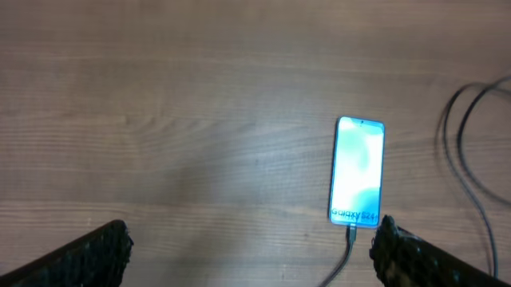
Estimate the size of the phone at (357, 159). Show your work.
Actual span ≈ 15.9 cm
Edges: (353, 224), (361, 119)
Span in the image = √((361 - 353)² + (224 - 119)²) = 105 px
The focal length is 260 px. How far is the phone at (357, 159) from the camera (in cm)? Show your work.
Distance = focal length · actual span / span in the image = 260 · 15.9 / 105 = 39.4 cm
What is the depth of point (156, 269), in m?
0.350
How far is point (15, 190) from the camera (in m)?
0.349
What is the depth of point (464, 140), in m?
0.423
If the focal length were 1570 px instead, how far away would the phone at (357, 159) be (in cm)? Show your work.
Distance = focal length · actual span / span in the image = 1570 · 15.9 / 105 = 237.7 cm
